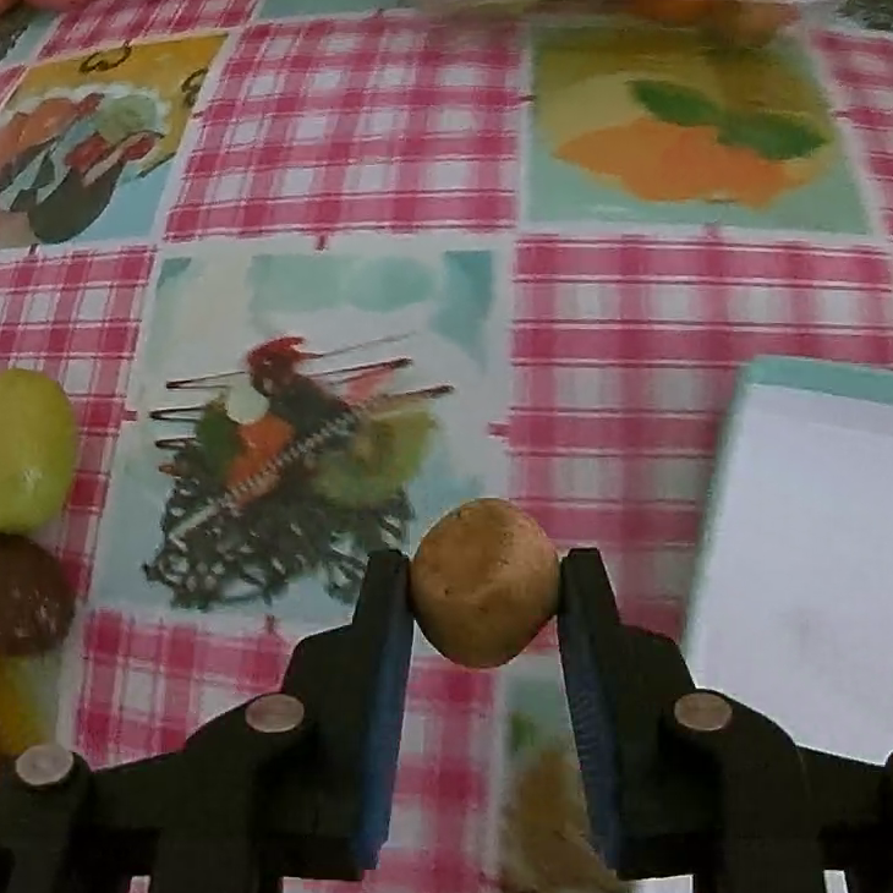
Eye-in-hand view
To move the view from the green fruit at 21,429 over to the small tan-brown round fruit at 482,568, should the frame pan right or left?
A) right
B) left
A) right

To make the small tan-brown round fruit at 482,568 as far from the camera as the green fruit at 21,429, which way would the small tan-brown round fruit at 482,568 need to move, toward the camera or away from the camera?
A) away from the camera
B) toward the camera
A) away from the camera

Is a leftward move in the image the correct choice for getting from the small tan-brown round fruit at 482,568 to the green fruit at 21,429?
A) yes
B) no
A) yes

